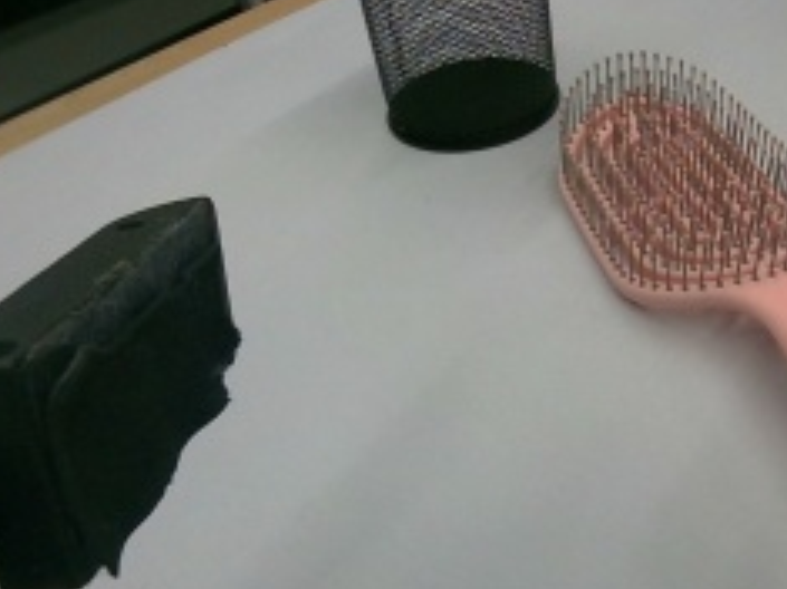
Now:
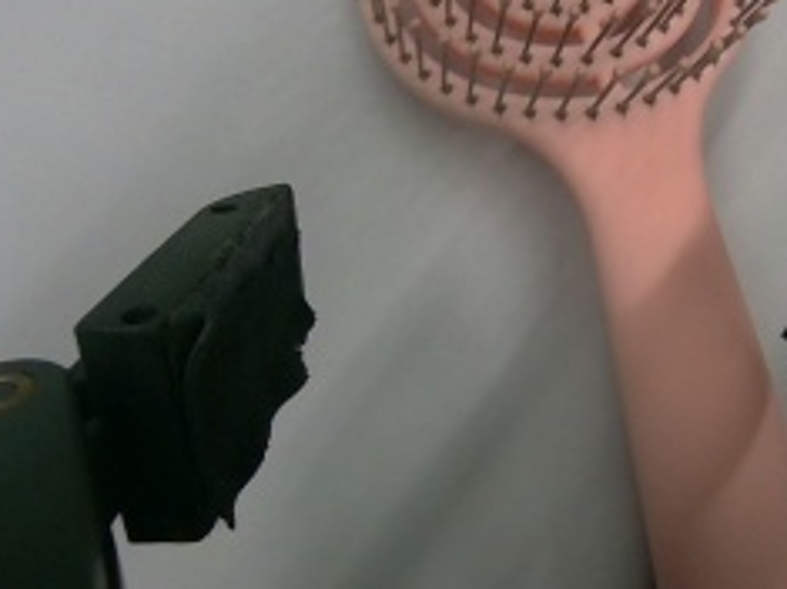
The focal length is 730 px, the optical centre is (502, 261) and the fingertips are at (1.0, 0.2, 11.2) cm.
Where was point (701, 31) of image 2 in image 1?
out of view
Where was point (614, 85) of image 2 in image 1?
[763, 267]
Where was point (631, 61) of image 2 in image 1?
[769, 259]
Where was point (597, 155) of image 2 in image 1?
[765, 293]
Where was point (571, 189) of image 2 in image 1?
[757, 319]
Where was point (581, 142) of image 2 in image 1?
[752, 289]
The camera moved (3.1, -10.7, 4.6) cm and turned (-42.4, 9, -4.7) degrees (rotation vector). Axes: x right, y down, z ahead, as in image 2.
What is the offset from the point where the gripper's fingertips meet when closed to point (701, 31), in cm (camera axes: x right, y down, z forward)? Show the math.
In image 1: out of view, so can't triangulate
Depth ≈ 13.5 cm
Right of the camera = (x - centre x) * depth / focal length = (701 - 502) * 13.5 / 730 = 3.7 cm
Down from the camera = (y - centre y) * depth / focal length = (31 - 261) * 13.5 / 730 = -4.3 cm
Offset = (right, down, depth) - fingertips = (3.7, -4.3, 13.5) - (1.0, 0.2, 11.2) = (2.7, -4.5, 2.3) cm
Would closing now pinch that exact spot? no
